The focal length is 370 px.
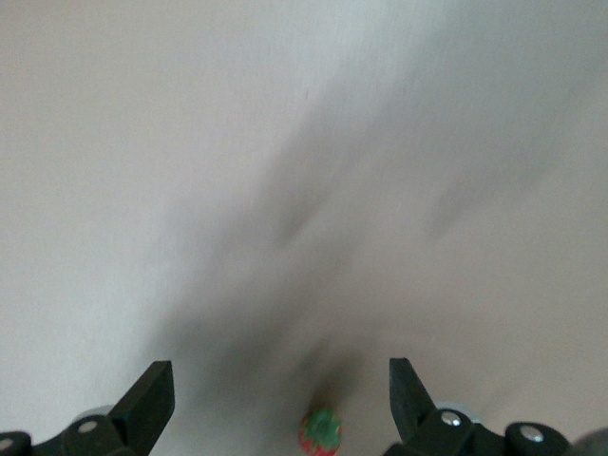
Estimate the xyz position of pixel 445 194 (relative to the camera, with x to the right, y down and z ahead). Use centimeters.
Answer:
(8.7, -2.2, 22.9)

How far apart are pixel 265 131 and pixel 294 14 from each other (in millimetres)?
66

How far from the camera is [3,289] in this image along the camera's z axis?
0.247 meters

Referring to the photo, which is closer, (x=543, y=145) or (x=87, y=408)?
(x=543, y=145)

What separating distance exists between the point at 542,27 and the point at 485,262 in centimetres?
14.1

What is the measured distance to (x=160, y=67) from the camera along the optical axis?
8.35 inches

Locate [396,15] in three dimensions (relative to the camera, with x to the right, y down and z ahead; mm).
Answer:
(51, -120, 204)

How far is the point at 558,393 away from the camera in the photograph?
0.262 m

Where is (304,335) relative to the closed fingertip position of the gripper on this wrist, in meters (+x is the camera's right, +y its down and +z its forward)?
(0.009, 0.014, 0.091)

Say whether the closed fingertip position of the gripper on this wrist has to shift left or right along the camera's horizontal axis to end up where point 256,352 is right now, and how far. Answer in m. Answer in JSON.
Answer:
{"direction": "left", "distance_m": 0.024}

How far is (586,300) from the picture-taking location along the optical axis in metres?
0.245

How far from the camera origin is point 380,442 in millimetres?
277

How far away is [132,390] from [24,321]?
190 millimetres

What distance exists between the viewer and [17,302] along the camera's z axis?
0.249 m

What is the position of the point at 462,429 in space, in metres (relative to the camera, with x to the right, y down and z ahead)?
(0.042, 0.054, 0.098)

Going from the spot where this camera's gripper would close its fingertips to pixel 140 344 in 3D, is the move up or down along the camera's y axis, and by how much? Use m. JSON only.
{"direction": "down", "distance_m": 0.021}

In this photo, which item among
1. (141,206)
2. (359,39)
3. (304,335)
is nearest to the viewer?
(359,39)

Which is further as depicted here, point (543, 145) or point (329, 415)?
point (329, 415)

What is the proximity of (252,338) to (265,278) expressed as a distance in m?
0.046

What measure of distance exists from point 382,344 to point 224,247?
5.02 inches

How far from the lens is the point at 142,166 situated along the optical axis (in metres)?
0.226

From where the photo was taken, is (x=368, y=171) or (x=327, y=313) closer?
(x=368, y=171)

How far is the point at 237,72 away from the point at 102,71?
79 mm

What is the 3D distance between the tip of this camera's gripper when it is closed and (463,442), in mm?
87

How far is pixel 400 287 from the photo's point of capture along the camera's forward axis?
245mm

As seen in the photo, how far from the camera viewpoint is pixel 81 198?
232 millimetres

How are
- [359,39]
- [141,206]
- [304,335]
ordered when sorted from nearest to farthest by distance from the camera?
1. [359,39]
2. [141,206]
3. [304,335]
